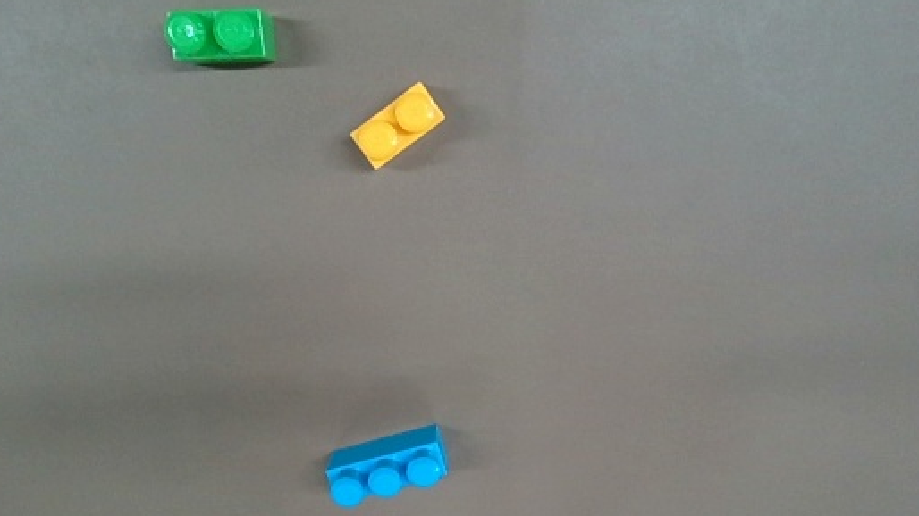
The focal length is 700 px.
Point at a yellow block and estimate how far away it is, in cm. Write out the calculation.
Pixel: (413, 113)
Edges: (363, 151), (432, 100)
Size in pixels = √((432 - 363)² + (151 - 100)²) = 86 px
Actual size ≈ 5.9 cm
Distance from the camera = focal length × actual size / size in pixels = 700 × 5.9 / 86 = 48.0 cm
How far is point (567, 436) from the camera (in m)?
0.607
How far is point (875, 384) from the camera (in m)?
0.608
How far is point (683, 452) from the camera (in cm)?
61.7
